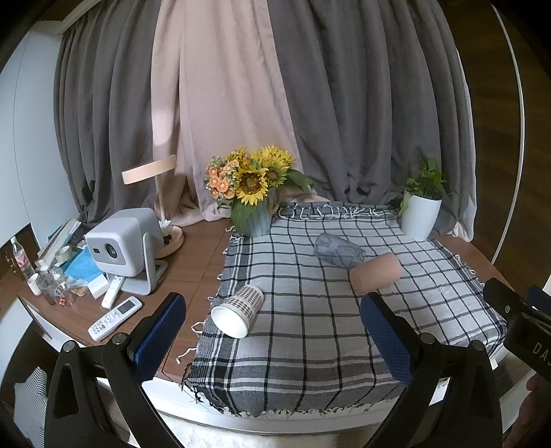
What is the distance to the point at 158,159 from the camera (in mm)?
674

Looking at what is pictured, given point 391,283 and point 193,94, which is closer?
point 391,283

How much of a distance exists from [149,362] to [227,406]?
0.384 meters

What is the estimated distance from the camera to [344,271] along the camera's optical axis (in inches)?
19.75

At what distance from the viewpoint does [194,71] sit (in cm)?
51.1

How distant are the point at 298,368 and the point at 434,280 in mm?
416

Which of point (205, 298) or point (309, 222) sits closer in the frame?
point (205, 298)

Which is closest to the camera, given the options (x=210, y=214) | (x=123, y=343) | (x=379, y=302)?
(x=123, y=343)

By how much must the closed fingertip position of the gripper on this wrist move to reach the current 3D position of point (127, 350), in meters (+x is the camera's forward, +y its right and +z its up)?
(-0.070, -0.059, -0.013)

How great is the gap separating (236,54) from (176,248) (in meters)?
0.673

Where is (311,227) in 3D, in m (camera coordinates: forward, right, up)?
(0.712, 0.131, 0.021)

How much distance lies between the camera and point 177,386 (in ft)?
0.921

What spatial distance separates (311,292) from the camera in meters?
0.450

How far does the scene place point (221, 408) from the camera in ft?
1.167

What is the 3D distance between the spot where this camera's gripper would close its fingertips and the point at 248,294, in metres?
0.269

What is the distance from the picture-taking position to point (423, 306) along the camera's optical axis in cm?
36.4

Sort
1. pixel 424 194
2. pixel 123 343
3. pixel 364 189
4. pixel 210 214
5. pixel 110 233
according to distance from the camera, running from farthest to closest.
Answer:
pixel 210 214 > pixel 364 189 > pixel 424 194 > pixel 110 233 > pixel 123 343

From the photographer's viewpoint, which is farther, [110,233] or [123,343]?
[110,233]

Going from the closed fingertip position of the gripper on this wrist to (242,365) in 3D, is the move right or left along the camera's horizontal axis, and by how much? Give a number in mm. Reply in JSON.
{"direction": "left", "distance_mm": 50}

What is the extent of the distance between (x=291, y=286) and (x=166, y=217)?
59.0cm

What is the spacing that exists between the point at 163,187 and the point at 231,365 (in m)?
0.672

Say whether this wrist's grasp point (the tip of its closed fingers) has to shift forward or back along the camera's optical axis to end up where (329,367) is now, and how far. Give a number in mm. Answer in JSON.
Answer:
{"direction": "forward", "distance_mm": 158}

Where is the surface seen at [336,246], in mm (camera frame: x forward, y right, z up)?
(495, 155, -32)

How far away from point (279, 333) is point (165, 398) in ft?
0.913

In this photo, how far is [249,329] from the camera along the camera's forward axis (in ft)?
1.220

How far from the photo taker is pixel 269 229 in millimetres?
704

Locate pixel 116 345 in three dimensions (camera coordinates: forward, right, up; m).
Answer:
(0.061, -0.065, -0.046)
